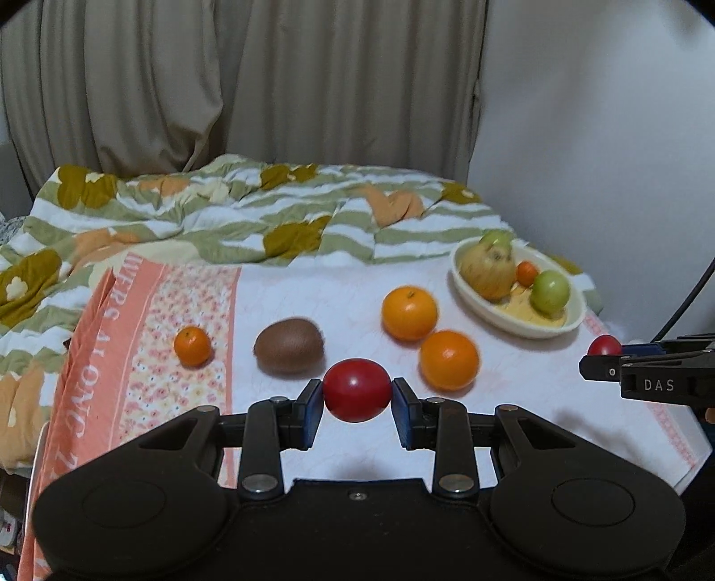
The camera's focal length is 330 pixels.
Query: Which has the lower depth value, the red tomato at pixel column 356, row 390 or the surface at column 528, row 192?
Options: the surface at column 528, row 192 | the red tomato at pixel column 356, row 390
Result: the red tomato at pixel column 356, row 390
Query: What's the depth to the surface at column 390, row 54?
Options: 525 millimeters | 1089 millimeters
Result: 1089 millimeters
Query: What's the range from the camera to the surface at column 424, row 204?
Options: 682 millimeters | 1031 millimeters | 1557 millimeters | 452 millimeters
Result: 1031 millimeters
